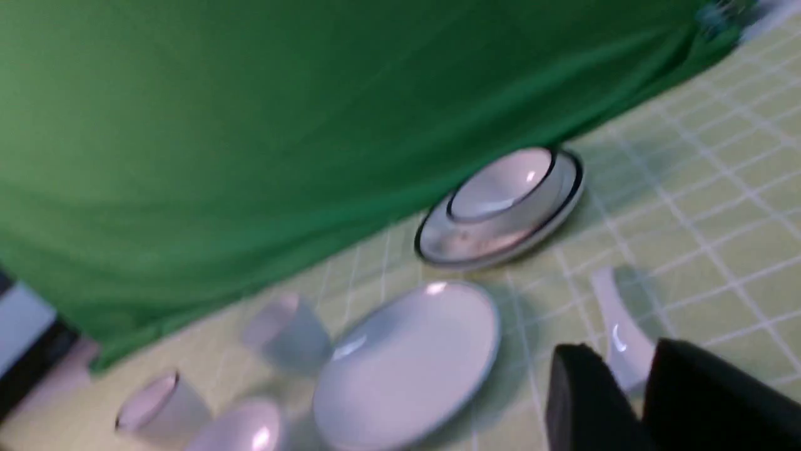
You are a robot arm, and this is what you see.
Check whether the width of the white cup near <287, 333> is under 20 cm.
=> yep
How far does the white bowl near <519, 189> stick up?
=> approx. 6.5 cm
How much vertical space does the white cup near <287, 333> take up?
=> approx. 7.5 cm
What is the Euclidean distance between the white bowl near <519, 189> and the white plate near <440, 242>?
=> approx. 10.5 cm
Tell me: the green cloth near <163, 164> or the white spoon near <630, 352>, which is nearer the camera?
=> the white spoon
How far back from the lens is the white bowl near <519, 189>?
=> approx. 55.4 cm
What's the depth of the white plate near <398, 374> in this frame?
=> approx. 48.0 cm
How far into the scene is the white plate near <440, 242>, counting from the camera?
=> approx. 60.6 cm
